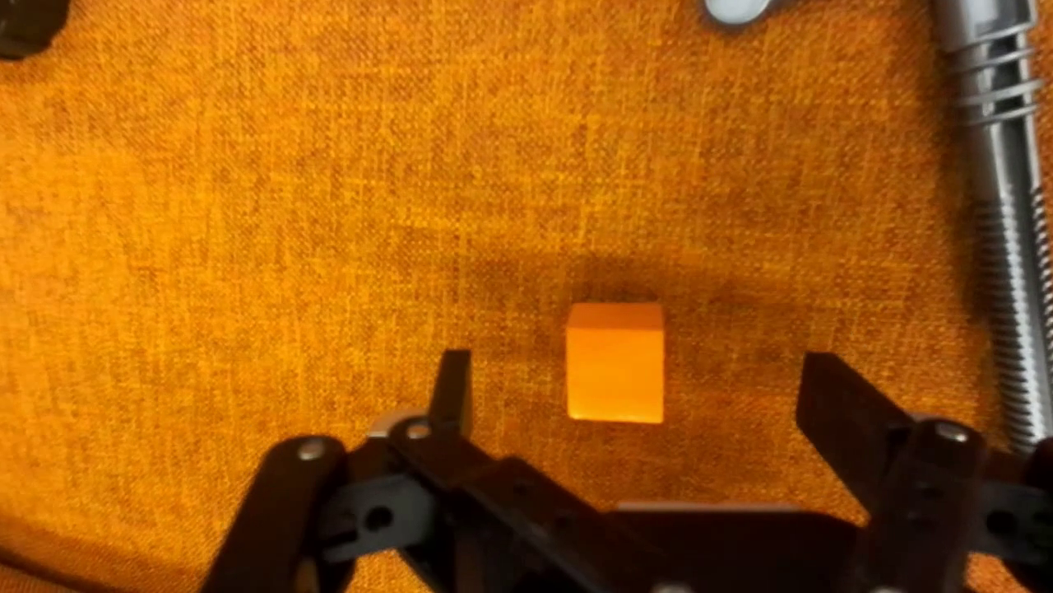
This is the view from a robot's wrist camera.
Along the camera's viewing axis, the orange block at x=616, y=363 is 15.2 centimeters out.
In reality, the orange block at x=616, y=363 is 2.5 centimeters wide.
